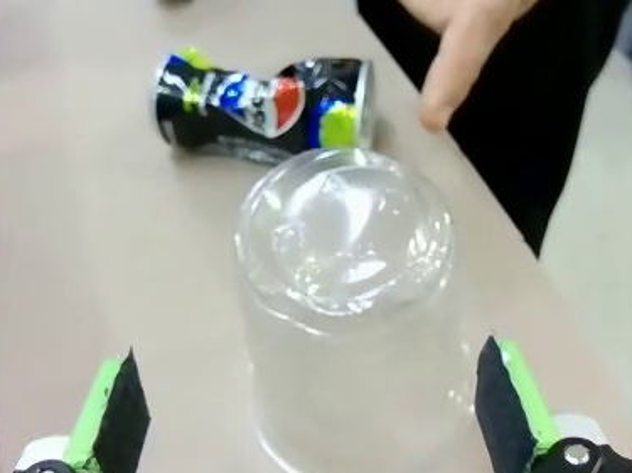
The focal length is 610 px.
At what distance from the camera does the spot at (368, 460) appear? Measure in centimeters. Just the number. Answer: 22.4
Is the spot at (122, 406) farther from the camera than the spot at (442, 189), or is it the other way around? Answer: spot at (442, 189)
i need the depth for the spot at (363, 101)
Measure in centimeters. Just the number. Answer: 27.7
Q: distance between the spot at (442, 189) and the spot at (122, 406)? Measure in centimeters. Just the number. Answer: 20.8
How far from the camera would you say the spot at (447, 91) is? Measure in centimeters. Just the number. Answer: 22.4
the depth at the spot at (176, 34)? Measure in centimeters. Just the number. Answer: 40.3
